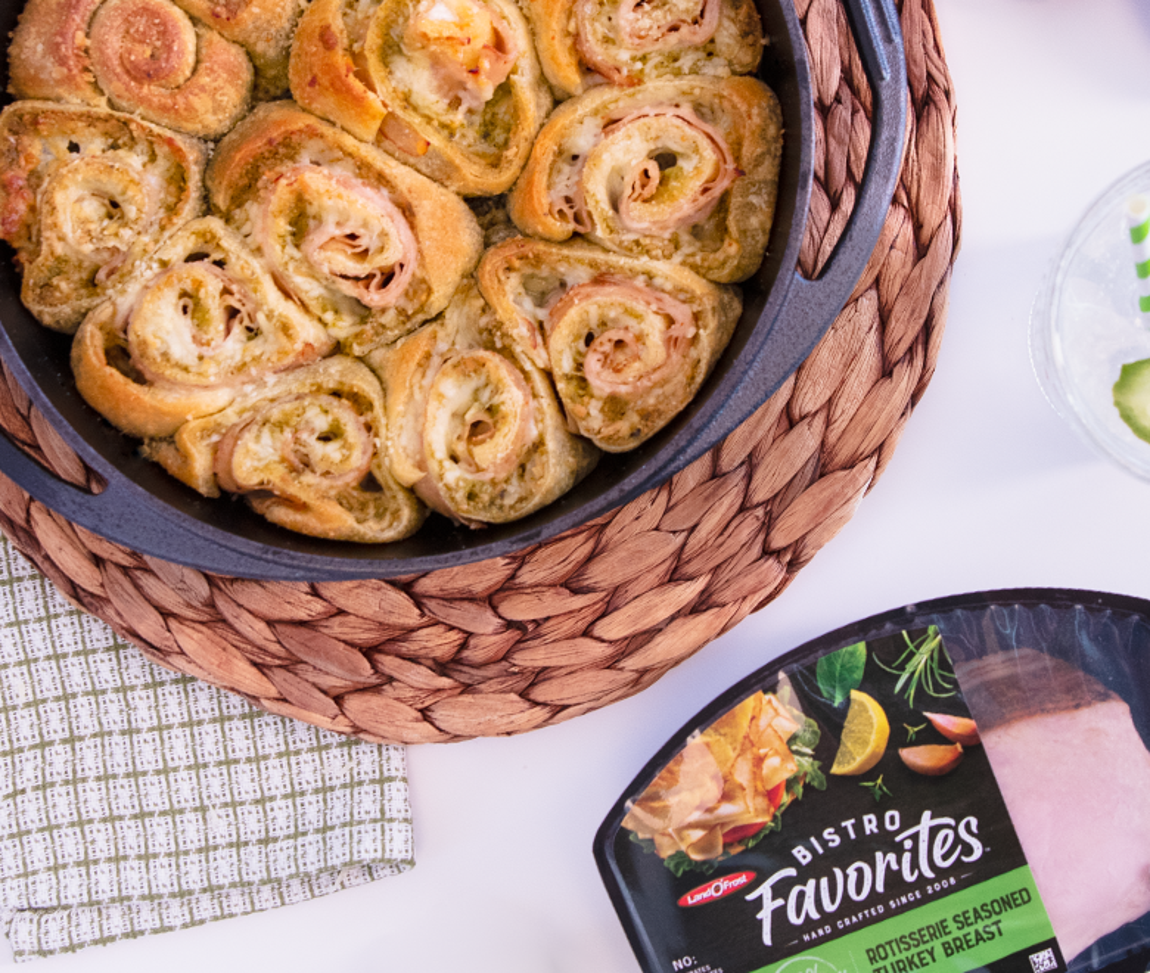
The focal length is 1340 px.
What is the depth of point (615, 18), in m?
0.408
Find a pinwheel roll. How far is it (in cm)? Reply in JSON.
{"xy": [659, 173], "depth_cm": 40.4}
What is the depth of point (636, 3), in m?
0.407
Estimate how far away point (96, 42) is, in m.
0.403
